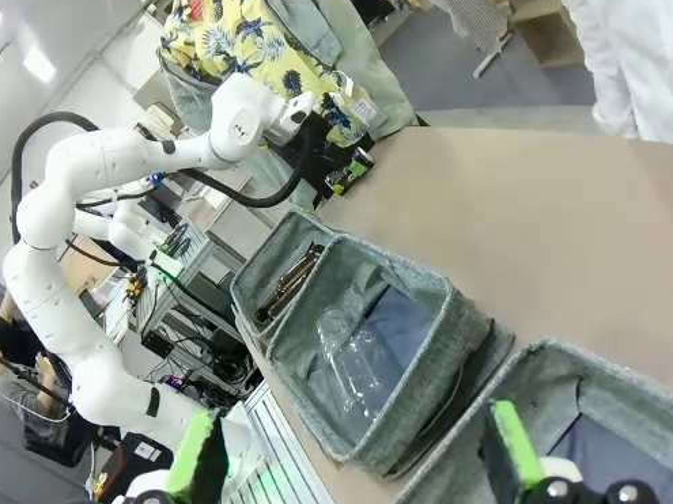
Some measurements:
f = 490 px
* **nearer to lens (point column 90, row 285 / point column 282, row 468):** Point column 282, row 468
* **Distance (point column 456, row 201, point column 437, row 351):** 0.36 m
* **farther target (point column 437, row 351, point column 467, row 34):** Point column 467, row 34
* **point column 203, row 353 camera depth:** 2.53 m
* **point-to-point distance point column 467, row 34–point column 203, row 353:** 2.22 m
